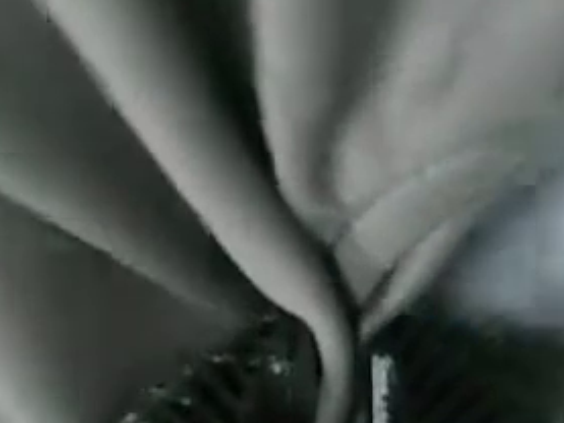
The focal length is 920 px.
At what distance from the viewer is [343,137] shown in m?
0.11

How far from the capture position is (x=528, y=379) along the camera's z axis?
0.13 meters

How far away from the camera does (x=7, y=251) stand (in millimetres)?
125

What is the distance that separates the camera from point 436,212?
11.0 cm

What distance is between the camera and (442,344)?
120mm

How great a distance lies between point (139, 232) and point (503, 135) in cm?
5.0

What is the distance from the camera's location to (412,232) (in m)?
0.11

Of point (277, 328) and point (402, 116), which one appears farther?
point (277, 328)

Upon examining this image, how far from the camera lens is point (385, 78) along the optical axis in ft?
0.34

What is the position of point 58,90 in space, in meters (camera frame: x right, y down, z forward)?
(-0.028, -0.015, 0.118)

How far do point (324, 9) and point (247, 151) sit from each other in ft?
0.07

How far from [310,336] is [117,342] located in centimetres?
2.8

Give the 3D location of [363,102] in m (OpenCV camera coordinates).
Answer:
(0.009, -0.013, 0.107)

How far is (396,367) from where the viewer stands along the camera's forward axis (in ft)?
0.39

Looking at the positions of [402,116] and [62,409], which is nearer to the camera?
[402,116]

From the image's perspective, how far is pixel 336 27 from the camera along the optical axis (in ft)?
0.33

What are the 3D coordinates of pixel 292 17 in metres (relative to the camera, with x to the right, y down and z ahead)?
(0.001, -0.021, 0.100)

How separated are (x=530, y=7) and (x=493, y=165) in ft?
0.06

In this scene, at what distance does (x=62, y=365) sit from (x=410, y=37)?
66mm
